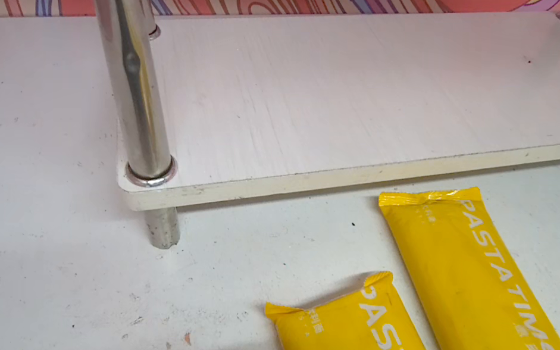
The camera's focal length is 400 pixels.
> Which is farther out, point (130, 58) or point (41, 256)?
point (41, 256)
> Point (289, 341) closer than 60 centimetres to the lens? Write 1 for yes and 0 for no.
1
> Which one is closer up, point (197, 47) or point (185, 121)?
point (185, 121)
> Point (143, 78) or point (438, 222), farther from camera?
point (438, 222)
